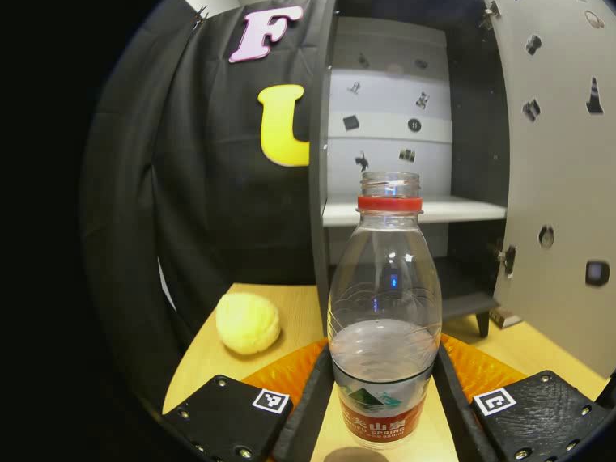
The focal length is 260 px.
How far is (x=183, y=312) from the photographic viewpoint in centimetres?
103.5

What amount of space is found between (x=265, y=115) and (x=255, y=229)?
1.413ft

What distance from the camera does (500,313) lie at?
0.423 meters

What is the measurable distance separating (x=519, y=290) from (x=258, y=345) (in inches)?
19.51

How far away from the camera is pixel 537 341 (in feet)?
1.084

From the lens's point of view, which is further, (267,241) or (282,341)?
(267,241)

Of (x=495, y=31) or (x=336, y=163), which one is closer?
(x=495, y=31)

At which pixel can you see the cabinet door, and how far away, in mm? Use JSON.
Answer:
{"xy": [579, 161], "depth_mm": 166}

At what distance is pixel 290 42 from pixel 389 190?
3.315 ft

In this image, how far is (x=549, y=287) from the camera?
0.762 feet

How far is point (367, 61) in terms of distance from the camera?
20.78 inches

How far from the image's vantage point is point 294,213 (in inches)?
33.10

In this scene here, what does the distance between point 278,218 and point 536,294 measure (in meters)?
0.747

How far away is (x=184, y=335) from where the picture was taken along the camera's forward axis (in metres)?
1.055

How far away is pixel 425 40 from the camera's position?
19.10 inches

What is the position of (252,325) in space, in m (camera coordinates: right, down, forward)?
(-0.121, 0.211, 0.478)

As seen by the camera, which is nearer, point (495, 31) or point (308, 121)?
point (495, 31)

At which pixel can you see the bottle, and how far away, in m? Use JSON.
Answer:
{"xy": [384, 324], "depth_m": 0.100}

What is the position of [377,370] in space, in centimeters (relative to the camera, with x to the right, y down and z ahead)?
(2.6, 7.4, 10.0)
